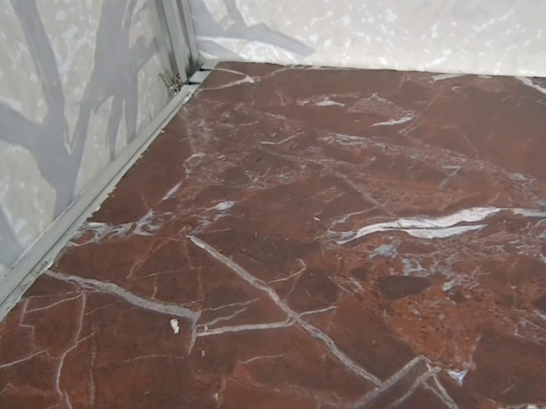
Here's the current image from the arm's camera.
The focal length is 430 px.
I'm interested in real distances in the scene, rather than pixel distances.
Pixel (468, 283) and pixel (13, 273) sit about 323 mm from each other.
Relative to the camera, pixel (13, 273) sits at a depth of 330 mm.
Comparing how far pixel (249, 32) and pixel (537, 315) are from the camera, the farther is pixel (249, 32).
